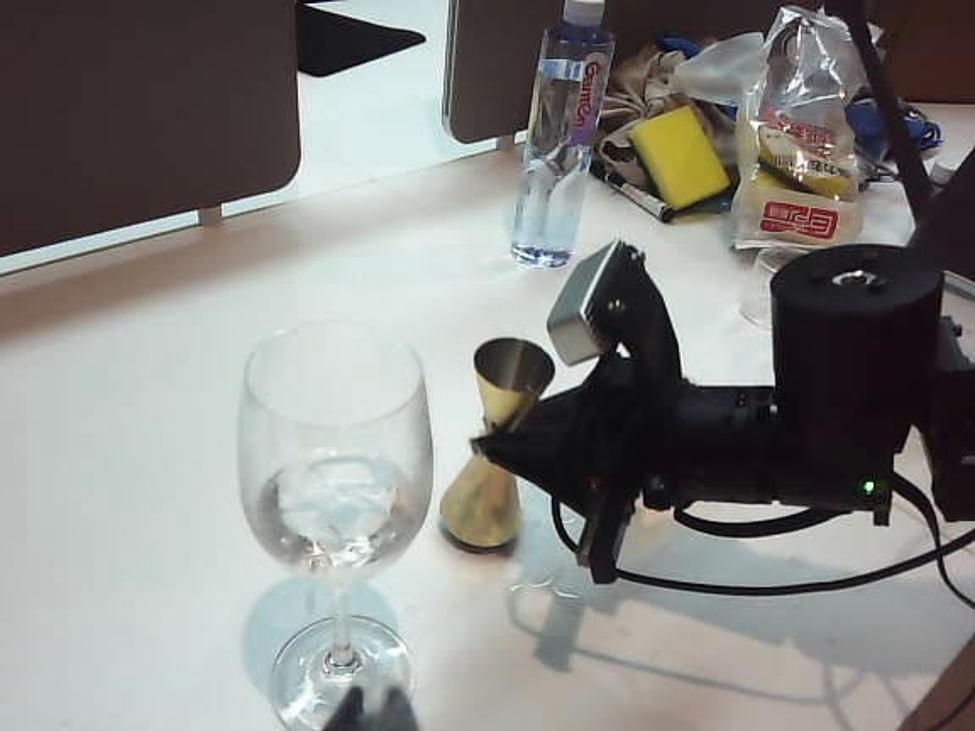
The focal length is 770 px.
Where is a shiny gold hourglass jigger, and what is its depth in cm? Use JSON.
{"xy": [513, 368], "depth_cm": 41.1}
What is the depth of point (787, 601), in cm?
46.1
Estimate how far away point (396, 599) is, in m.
0.44
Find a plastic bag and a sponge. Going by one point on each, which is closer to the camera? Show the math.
Plastic bag: at (796, 195), depth ≈ 75.0 cm
Sponge: at (672, 144), depth ≈ 84.5 cm
Compare the depths: 75.0 < 84.5
Answer: plastic bag
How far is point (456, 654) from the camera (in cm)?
41.9
